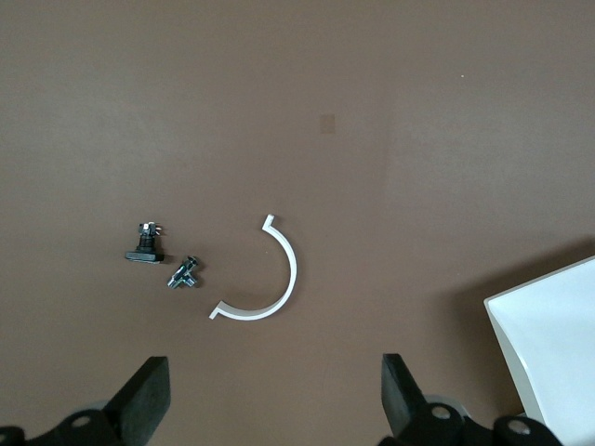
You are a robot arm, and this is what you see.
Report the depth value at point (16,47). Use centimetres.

56.3 centimetres

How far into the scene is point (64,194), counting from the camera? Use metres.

0.585 metres

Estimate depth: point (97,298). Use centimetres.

60.2 centimetres

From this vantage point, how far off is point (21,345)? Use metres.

0.618 metres

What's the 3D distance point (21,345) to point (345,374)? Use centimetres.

55.8 centimetres

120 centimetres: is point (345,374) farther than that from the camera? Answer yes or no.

no

